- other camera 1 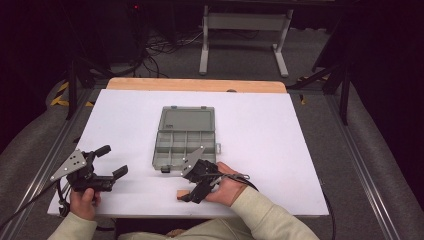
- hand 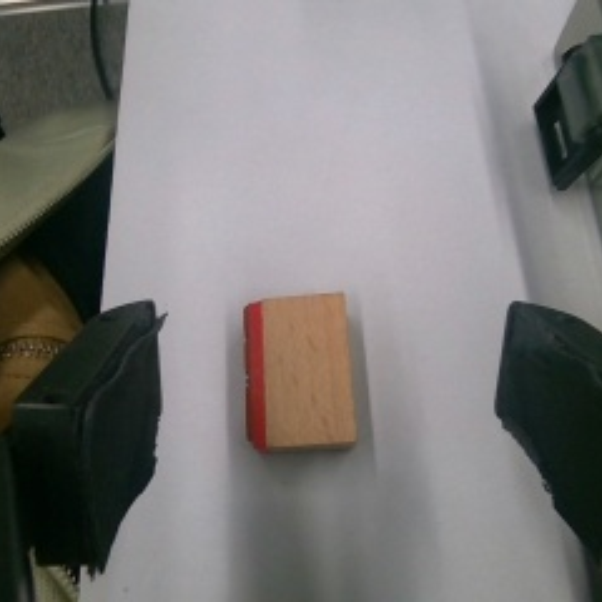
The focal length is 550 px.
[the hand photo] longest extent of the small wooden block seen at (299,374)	35mm.
